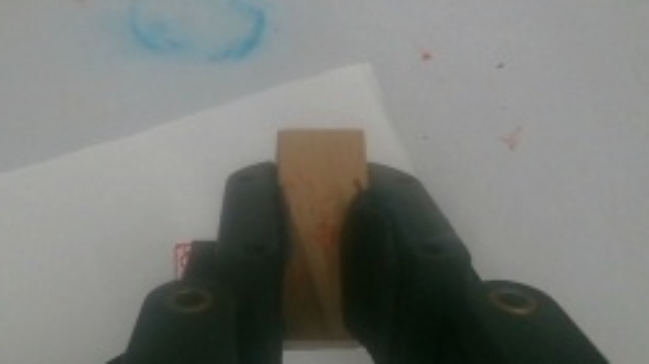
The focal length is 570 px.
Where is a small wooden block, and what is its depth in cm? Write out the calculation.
Position in the image: (323, 179)
Edge pixels: (321, 129), (321, 344)
Size in pixels = 344 - 129 = 215 px
Real size ≈ 4.0 cm
Depth = focal length · real size / size in pixels = 570 · 4.0 / 215 = 10.6 cm
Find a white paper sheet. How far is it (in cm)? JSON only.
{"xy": [69, 236], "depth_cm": 16.6}
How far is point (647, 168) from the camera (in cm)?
20.1
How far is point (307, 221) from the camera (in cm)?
10.2
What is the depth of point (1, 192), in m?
0.169
